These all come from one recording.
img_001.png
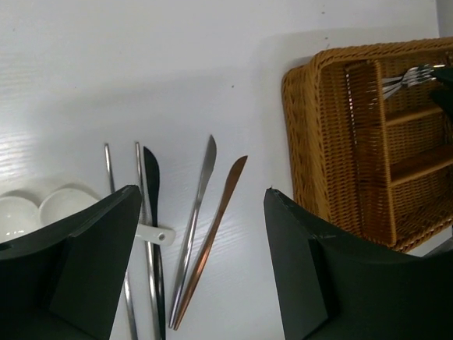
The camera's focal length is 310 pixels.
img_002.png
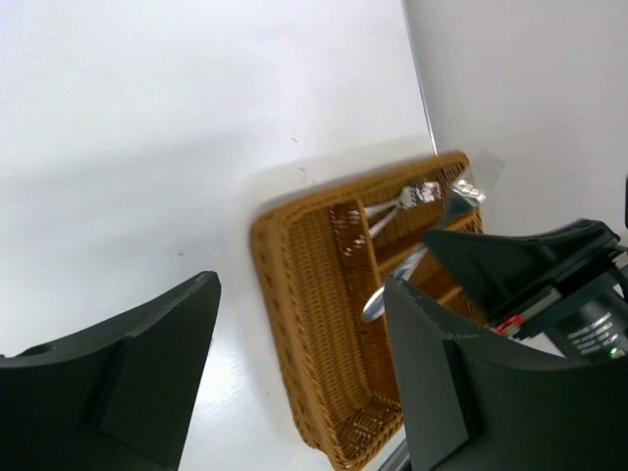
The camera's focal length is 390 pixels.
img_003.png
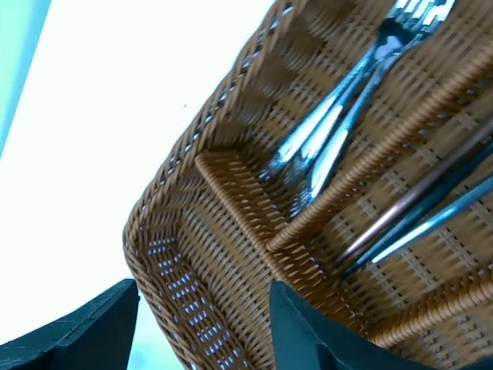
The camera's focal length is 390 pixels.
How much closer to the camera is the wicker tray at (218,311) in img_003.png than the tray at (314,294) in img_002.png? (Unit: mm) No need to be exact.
83 mm.
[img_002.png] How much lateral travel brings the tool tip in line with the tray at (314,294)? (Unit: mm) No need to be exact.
Right by 5 mm.
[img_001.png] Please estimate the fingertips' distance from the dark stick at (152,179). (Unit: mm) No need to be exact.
176 mm.
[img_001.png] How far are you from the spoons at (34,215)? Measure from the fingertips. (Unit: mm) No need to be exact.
183 mm.
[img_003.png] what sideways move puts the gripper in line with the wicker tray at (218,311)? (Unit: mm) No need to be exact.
Right by 7 mm.
